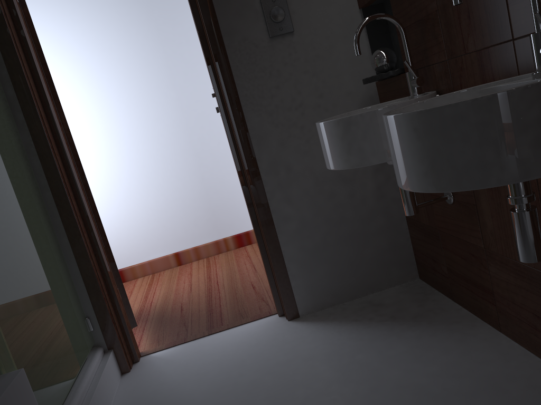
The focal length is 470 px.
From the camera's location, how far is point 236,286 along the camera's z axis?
284cm

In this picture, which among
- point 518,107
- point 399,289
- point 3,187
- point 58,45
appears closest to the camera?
point 518,107

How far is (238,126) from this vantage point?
79.8 inches

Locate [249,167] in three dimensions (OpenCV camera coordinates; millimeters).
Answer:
(-92, -154, 2058)

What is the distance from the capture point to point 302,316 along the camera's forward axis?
2193 mm

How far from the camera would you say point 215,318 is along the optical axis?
8.00 ft

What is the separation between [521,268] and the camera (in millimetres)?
1406

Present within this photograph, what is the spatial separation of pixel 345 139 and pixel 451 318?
2.84ft

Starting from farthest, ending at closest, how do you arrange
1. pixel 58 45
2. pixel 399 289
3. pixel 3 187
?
pixel 58 45, pixel 399 289, pixel 3 187

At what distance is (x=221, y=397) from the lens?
1.71 metres

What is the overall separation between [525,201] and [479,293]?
0.79 meters

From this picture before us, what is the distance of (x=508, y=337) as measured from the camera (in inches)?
62.8

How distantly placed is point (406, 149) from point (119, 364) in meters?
1.71

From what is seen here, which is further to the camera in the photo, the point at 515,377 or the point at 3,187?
the point at 3,187

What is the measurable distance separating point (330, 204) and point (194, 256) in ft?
5.91

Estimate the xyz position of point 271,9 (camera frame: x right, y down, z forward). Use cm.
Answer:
(1, -81, 196)

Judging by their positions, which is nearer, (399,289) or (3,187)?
(3,187)

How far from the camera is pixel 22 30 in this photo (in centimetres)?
192

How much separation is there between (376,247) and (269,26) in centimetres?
110

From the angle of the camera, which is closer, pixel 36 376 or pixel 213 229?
pixel 36 376

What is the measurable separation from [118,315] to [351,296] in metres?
1.08

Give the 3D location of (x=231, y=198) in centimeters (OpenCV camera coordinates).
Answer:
(-31, -3, 366)

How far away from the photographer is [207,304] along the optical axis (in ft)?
8.79
